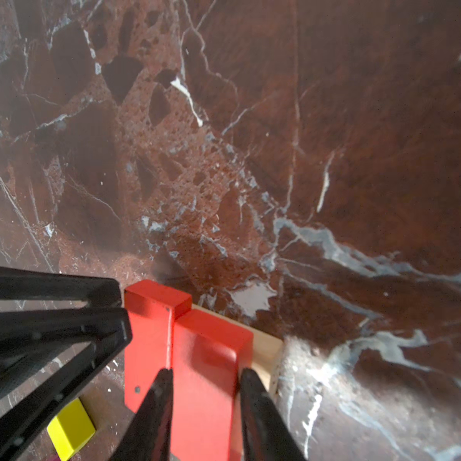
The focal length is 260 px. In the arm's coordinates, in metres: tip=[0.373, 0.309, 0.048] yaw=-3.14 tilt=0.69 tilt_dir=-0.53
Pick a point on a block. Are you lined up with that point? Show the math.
Block: at (211, 344)
Where the gripper would land if it went straight down: (208, 373)
Error right in the picture ≈ 0.001 m
Error up in the picture ≈ 0.011 m
Picture right, in the arm's axes = (cos(yaw), sin(yaw)) = (cos(-3.14), sin(-3.14)) = (-1.000, -0.002)
Picture up, in the arm's axes = (-sin(yaw), cos(yaw)) = (0.002, -1.000)
Move = error right × picture right + error up × picture up = 0.001 × (-1.000, -0.002) + 0.011 × (0.002, -1.000) = (-0.001, -0.011) m
Target = tip + move = (0.373, 0.309) + (-0.001, -0.011) = (0.372, 0.298) m
Length of the move = √((-0.001)² + (-0.011)²) = 0.011 m
Lined up (within 0.02 m)? 0.011 < 0.02, so yes
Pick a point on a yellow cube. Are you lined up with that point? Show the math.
Yellow cube: at (70, 429)
Where the gripper would land if it went straight down: (208, 373)
Error right in the picture ≈ -0.136 m
Error up in the picture ≈ -0.106 m
Picture right, in the arm's axes = (cos(yaw), sin(yaw)) = (cos(-3.14), sin(-3.14)) = (-1.000, -0.002)
Picture up, in the arm's axes = (-sin(yaw), cos(yaw)) = (0.002, -1.000)
Move = error right × picture right + error up × picture up = -0.136 × (-1.000, -0.002) + (-0.106) × (0.002, -1.000) = (0.136, 0.106) m
Target = tip + move = (0.373, 0.309) + (0.136, 0.106) = (0.509, 0.415) m
Length of the move = √(0.136² + 0.106²) = 0.172 m
Lined up (within 0.02 m)? 0.172 ≥ 0.02, so no
